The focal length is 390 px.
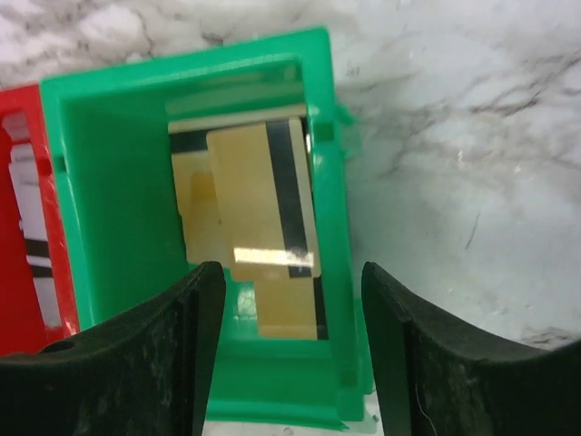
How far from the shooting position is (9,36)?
0.261 m

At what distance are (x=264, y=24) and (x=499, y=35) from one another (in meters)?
0.119

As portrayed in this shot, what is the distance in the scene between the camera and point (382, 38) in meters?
0.197

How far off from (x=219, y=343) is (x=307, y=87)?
16.4 centimetres

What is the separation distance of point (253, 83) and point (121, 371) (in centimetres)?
11.5

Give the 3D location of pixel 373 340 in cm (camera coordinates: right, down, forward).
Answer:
(2.6, 3.8, 12.0)

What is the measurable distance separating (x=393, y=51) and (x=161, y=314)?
16.9 centimetres

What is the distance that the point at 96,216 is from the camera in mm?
174

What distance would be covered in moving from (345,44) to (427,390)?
180 millimetres

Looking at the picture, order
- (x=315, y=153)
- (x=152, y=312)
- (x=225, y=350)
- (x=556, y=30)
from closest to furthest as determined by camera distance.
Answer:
(x=152, y=312) → (x=315, y=153) → (x=556, y=30) → (x=225, y=350)

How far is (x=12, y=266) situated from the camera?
10.29 inches

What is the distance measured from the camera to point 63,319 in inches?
7.02

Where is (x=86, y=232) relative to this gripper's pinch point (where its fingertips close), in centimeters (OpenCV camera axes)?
(-8.7, -1.4, 2.0)

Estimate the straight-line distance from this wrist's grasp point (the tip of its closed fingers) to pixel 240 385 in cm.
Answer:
9.1

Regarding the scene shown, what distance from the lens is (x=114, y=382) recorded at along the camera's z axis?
0.217 feet

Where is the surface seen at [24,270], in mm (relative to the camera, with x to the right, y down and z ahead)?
(-178, 35, 268)

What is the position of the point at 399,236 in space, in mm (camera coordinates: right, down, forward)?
(58, 10, 208)

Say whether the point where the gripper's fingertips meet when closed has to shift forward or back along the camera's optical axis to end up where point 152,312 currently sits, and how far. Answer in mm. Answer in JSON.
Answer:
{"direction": "back", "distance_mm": 55}

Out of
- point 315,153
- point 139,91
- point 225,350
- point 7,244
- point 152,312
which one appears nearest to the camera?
point 152,312

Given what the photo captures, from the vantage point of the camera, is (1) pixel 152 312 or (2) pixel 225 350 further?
(2) pixel 225 350

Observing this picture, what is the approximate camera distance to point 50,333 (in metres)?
0.278

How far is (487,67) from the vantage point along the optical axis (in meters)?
0.185

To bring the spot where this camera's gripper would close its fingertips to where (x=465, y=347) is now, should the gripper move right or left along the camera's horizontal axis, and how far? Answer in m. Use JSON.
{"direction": "right", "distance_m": 0.030}

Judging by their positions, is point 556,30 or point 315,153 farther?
point 556,30

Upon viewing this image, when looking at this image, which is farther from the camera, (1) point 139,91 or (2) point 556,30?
(2) point 556,30

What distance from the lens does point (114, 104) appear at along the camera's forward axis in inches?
6.63

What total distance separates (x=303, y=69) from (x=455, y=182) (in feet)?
0.349
